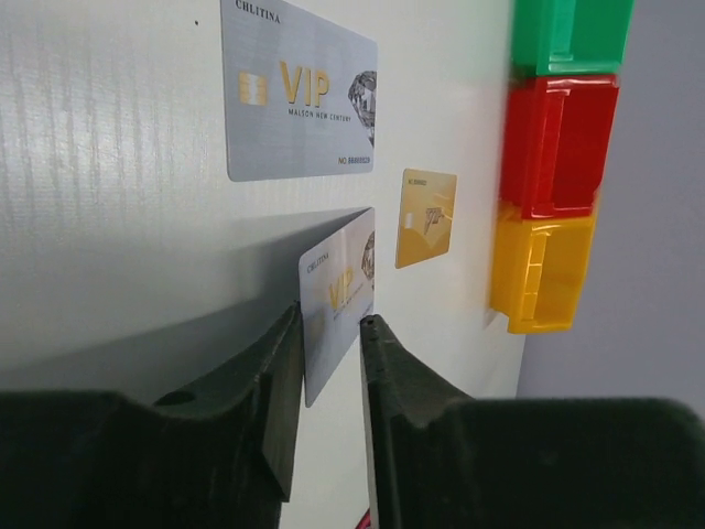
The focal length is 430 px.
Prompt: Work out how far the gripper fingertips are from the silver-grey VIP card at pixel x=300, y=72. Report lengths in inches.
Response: 3.4 in in a straight line.

